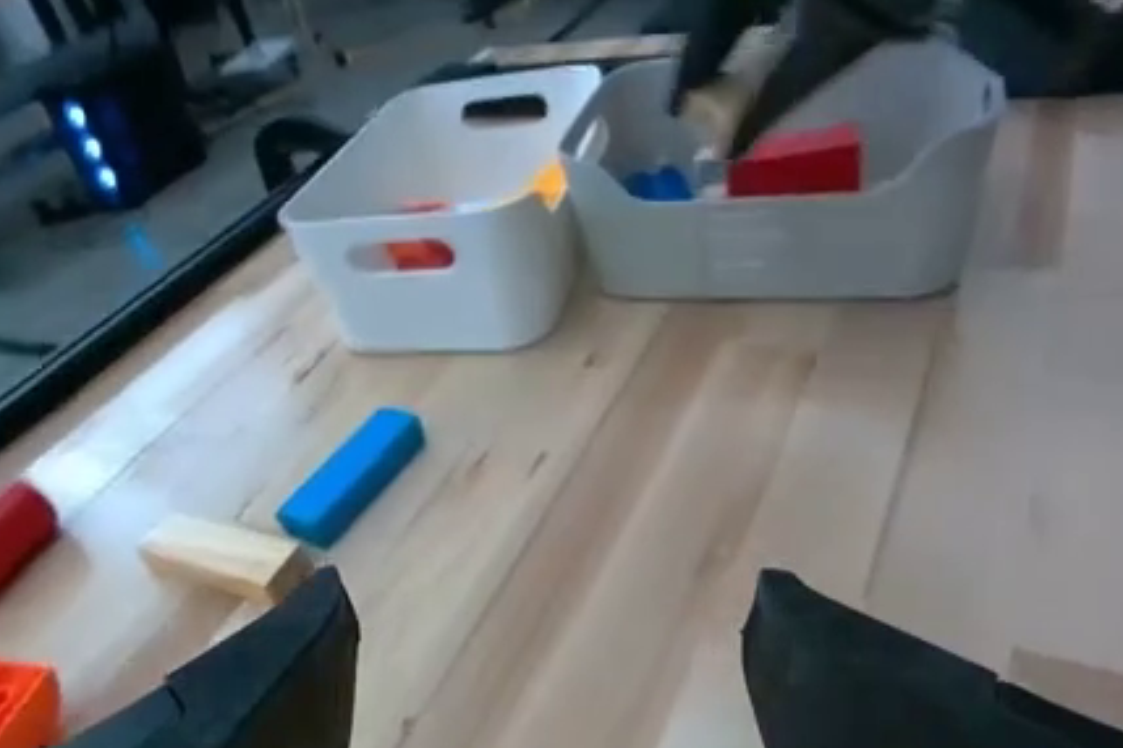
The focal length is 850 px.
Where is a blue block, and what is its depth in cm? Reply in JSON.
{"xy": [365, 464], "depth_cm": 37.1}
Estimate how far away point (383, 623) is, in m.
0.318
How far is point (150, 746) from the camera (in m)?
0.062
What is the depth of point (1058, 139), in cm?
48.5
